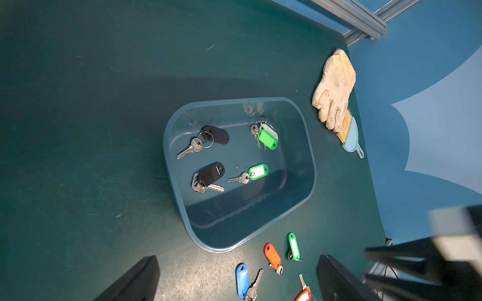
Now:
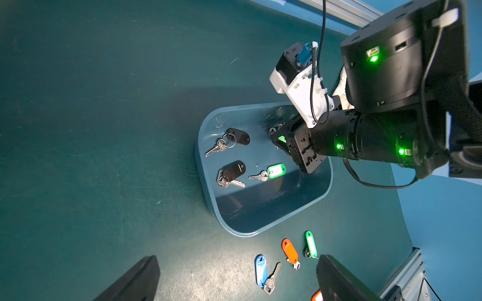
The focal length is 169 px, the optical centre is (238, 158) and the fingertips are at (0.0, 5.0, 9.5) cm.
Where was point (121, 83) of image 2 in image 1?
[63, 68]
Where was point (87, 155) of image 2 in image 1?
[14, 162]
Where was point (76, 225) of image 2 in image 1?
[0, 254]
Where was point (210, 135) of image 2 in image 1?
[182, 133]
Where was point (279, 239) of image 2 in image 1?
[261, 245]
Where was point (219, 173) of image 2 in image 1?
[194, 177]
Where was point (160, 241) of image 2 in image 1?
[121, 261]
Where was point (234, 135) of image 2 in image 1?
[211, 134]
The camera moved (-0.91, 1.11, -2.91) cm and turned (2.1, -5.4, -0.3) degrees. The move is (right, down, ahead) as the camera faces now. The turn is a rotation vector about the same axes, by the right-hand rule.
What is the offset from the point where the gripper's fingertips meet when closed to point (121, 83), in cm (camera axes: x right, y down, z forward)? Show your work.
Same point in image 1: (63, 68)
Lens distortion: small
Corrected for the turn = (63, 68) rotated by (-2.1, 5.4, 0.3) degrees = (96, 82)
Parallax in x = 96 - 121 = -25 px
Pixels from centre = 96 - 238 = -142 px
Depth = (focal length * move right - pixels from centre * move ahead) / parallax = (169 * (-0.91) - (-142) * (-2.91)) / (-25) = (-153.79 - 413.22) / (-25) = -567.01 / (-25) = 22.7 cm
Right of the camera ≈ -15.8 cm
Down from the camera ≈ -9.5 cm
From the fingertips = (right, down, depth) - fingertips = (-15.8, -9.5, 22.7) - (0.0, 5.0, 9.5) = (-15.8, -14.5, 13.2) cm
Between the fingers? no
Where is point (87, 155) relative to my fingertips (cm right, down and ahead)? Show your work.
Same point in image 1: (14, 162)
Lens distortion: small
Corrected for the turn = (14, 162) rotated by (-2.1, 5.4, 0.3) degrees = (53, 166)
Parallax in x = 53 - 87 = -34 px
Pixels from centre = 53 - 238 = -185 px
Depth = (focal length * move right - pixels from centre * move ahead) / parallax = (169 * (-0.91) - (-185) * (-2.91)) / (-34) = (-153.79 - 538.35) / (-34) = -692.14 / (-34) = 20.4 cm
Right of the camera = (x - centre x) * depth / focal length = (87 - 238) * 20.4 / 169 = -18.2 cm
Down from the camera = (y - centre y) * depth / focal length = (155 - 158) * 20.4 / 169 = -0.4 cm
From the fingertips = (right, down, depth) - fingertips = (-18.2, -0.4, 20.4) - (0.0, 5.0, 9.5) = (-18.2, -5.4, 10.9) cm
Between the fingers? no
